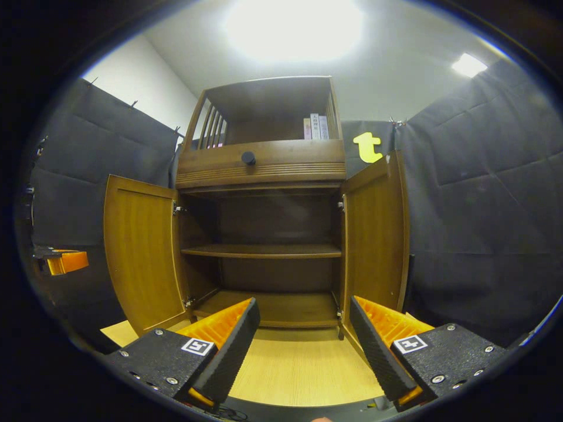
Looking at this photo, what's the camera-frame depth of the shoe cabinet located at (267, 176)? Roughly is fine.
52 centimeters.

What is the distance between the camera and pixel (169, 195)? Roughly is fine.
51 centimeters.

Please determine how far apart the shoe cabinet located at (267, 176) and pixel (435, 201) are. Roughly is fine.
78 centimeters.

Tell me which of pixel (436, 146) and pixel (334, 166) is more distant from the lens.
Pixel (436, 146).

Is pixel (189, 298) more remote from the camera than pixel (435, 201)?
No.

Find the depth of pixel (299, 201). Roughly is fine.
77 centimeters.

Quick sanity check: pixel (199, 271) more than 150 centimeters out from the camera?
No.

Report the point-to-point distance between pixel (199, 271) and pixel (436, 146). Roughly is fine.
127 centimeters.

